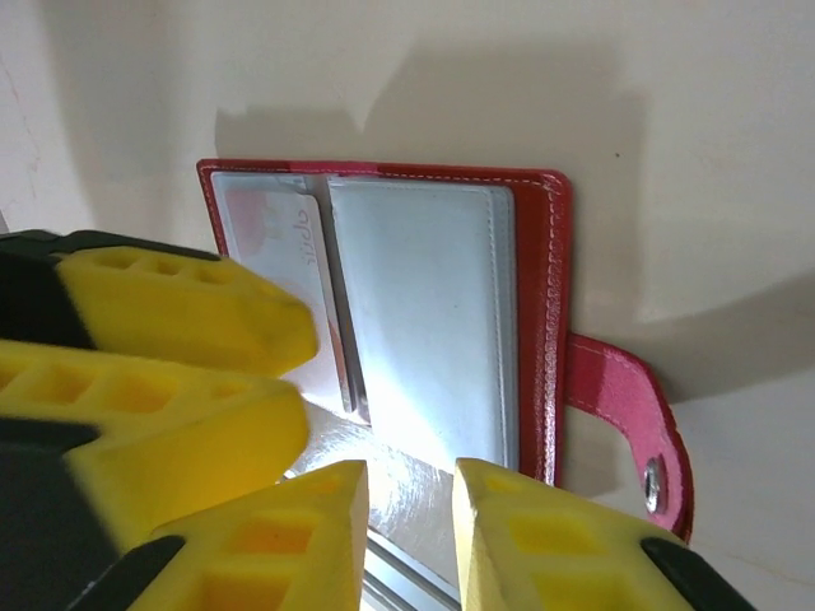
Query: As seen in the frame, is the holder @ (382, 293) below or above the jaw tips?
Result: Above
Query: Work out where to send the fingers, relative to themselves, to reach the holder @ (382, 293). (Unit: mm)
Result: Left by 9 millimetres, up by 6 millimetres and forward by 70 millimetres
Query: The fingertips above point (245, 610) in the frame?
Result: Yes
